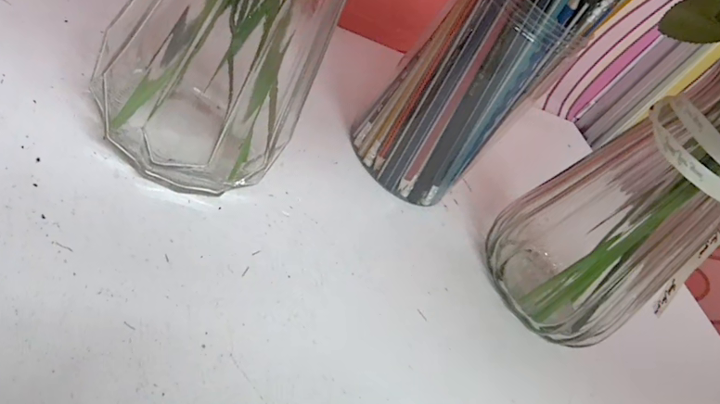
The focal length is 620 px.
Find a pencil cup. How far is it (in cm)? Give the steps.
Position in the image: (516, 24)
Endpoints: (441, 17), (535, 96)
Size in pixels = sqrt((535 - 441)^2 + (96 - 17)^2) = 123 px
Physical size: about 7.4 cm
Depth = focal length * physical size / size in pixels = 620 * 7.4 / 123 = 37.3 cm
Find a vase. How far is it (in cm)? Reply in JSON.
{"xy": [219, 35], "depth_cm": 29.0}
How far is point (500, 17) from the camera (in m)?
0.37
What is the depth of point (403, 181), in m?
0.43
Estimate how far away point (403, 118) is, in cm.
41.9
